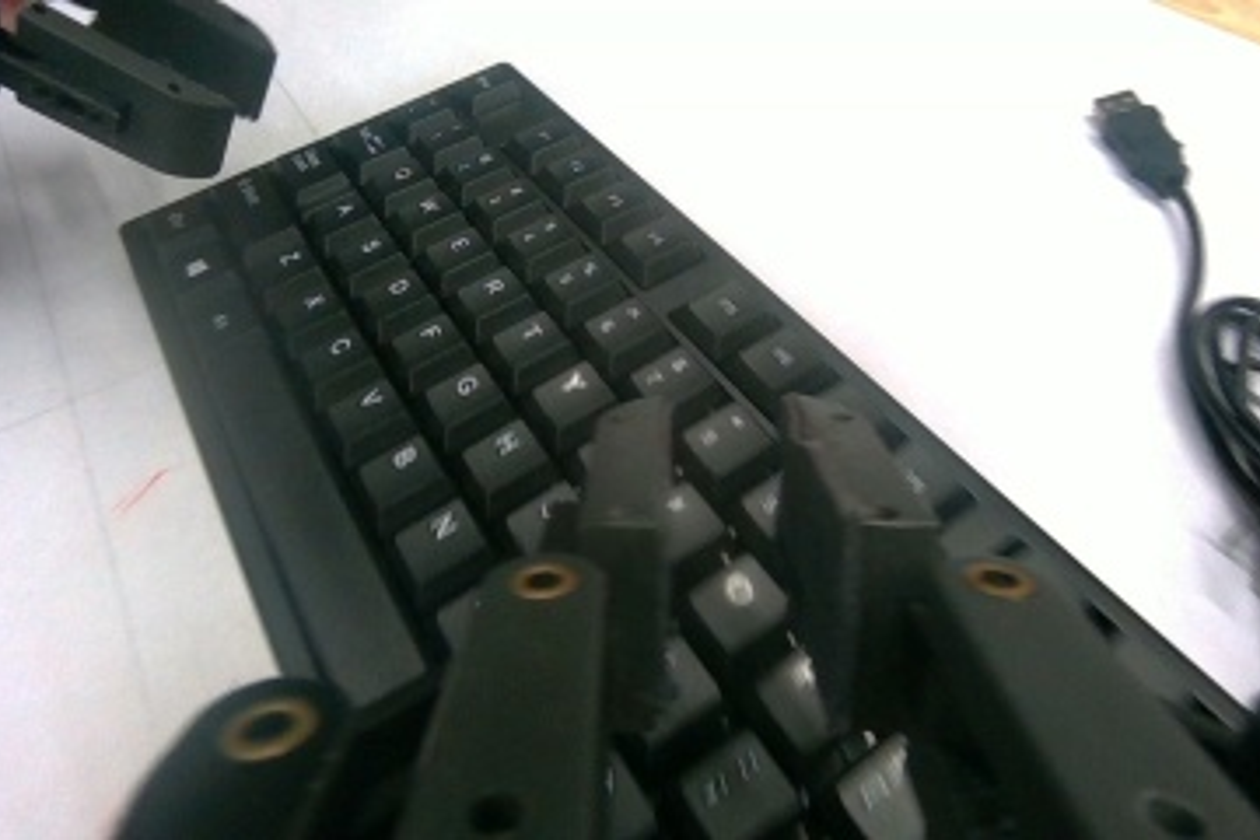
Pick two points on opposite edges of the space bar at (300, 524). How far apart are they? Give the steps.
Actual span ≈ 1.5 cm
Endpoints: (269, 540), (341, 505)
Span in the image = √((341 - 269)² + (540 - 505)²) = 80 px
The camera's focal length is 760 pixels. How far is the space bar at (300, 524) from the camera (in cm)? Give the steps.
Depth = focal length · actual span / span in the image = 760 · 1.5 / 80 = 14.2 cm
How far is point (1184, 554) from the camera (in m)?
0.16
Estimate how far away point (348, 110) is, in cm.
26.8
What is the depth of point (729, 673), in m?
0.13
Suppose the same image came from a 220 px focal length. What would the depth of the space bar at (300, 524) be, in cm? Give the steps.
Depth = focal length · actual span / span in the image = 220 · 1.5 / 80 = 4.1 cm
